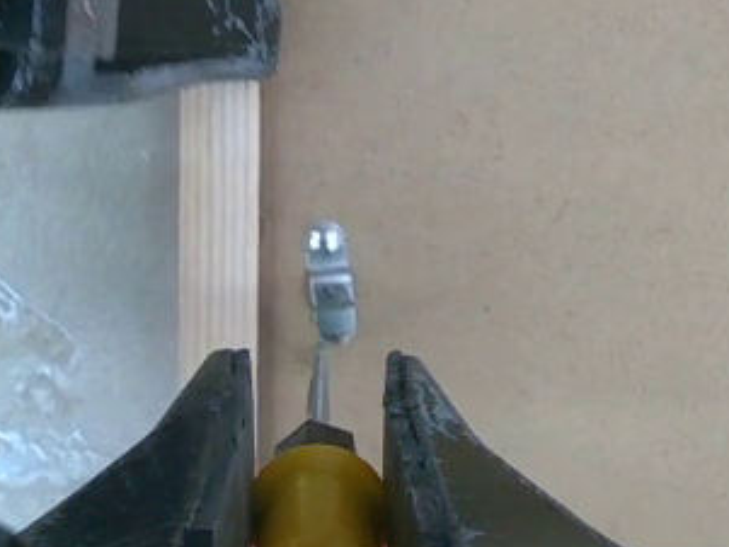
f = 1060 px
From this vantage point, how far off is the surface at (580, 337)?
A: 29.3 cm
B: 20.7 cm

B

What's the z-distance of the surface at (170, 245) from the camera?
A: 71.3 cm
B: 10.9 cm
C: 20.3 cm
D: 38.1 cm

C

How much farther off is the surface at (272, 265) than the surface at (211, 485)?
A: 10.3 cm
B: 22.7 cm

A

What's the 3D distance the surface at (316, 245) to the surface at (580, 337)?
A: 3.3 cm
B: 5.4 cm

B

